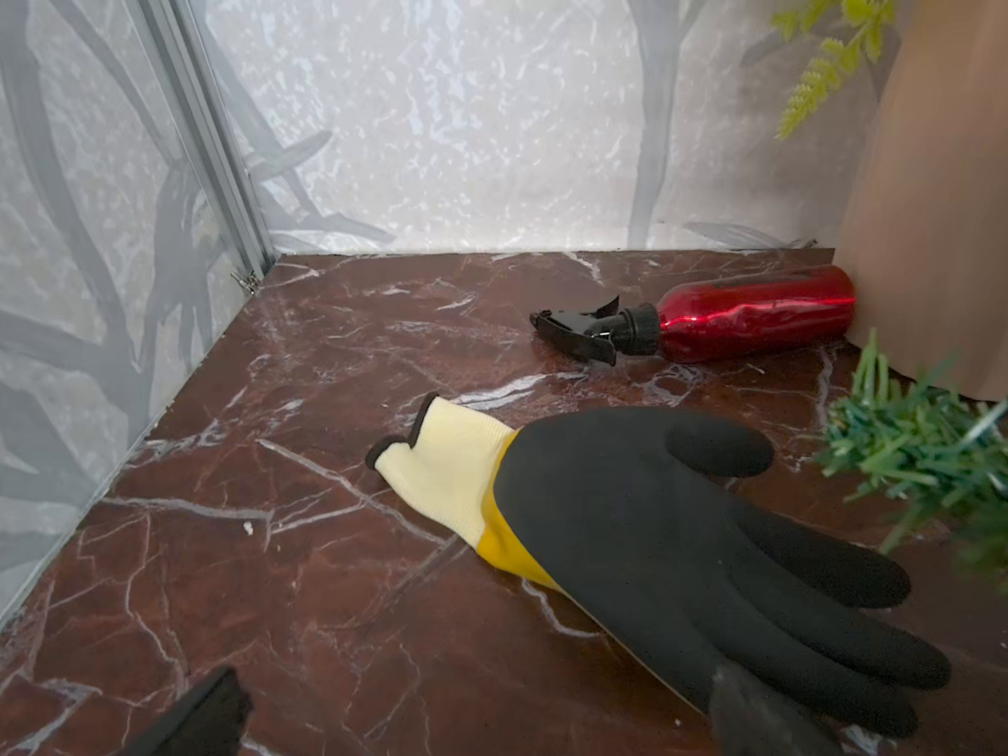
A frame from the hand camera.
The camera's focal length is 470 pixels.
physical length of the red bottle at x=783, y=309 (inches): 7.3
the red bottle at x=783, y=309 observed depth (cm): 29.4
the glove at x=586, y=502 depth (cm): 21.2
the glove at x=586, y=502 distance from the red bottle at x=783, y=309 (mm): 192
